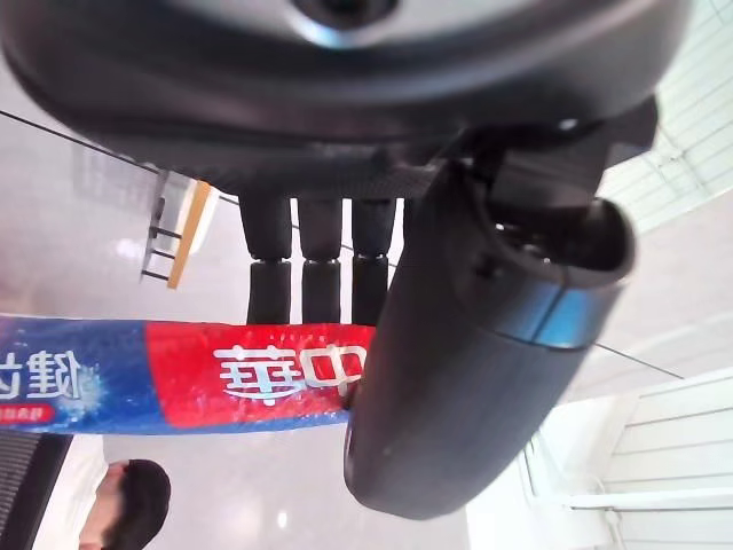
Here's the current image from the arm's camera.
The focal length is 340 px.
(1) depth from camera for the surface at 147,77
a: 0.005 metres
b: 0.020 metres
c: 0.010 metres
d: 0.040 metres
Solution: d
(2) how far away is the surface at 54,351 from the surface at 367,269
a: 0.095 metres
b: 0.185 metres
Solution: a
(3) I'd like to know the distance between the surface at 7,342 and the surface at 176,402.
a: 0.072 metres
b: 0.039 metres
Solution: b
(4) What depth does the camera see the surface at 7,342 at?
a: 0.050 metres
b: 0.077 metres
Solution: b
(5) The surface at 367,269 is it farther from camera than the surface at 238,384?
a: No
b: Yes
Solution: b
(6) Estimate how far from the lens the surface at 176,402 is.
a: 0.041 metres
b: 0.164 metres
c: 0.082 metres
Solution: c
